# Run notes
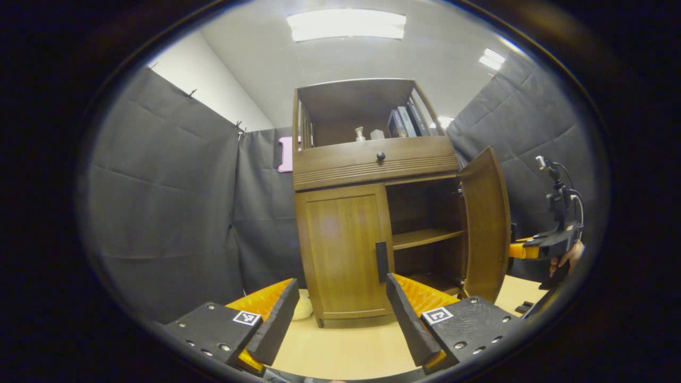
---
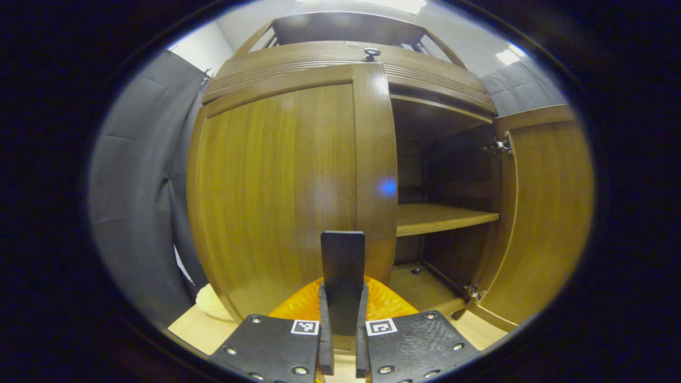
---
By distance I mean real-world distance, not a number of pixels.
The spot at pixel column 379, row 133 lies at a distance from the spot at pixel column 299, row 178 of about 9.7 cm.
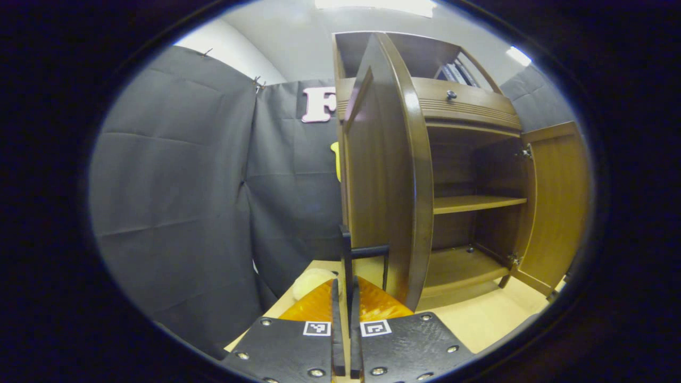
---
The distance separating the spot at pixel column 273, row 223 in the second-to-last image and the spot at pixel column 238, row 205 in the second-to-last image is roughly 5.7 cm.
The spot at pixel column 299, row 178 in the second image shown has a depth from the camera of 17.3 cm.
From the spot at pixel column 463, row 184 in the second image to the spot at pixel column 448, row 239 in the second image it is 20.5 cm.
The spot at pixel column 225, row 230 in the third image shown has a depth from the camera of 70.2 cm.
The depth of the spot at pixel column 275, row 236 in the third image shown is 96.7 cm.
